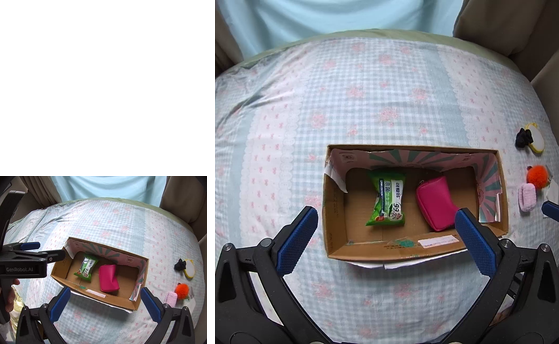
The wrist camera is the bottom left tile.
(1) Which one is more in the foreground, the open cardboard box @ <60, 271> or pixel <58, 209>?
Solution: open cardboard box @ <60, 271>
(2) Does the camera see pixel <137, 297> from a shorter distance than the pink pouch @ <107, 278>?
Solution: Yes
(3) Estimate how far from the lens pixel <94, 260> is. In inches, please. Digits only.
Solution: 13.1
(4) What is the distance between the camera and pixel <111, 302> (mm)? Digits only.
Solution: 214
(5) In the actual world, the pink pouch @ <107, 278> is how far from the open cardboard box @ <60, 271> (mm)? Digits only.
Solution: 195
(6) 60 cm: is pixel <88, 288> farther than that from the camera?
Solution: No
